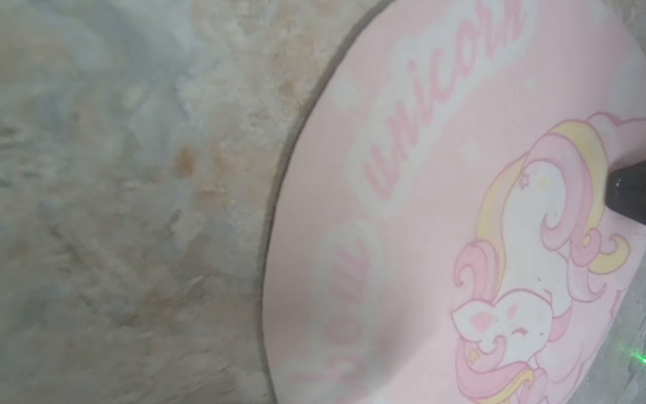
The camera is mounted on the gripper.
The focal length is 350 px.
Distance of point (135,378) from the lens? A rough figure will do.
Roughly 3 inches from the viewpoint.
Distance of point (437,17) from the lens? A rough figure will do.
Roughly 3 inches from the viewpoint.
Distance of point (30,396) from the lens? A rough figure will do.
Roughly 3 inches from the viewpoint.
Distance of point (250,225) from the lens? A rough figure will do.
Roughly 3 inches from the viewpoint.
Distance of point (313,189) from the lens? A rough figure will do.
Roughly 3 inches from the viewpoint.
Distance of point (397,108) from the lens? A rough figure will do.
Roughly 3 inches from the viewpoint.
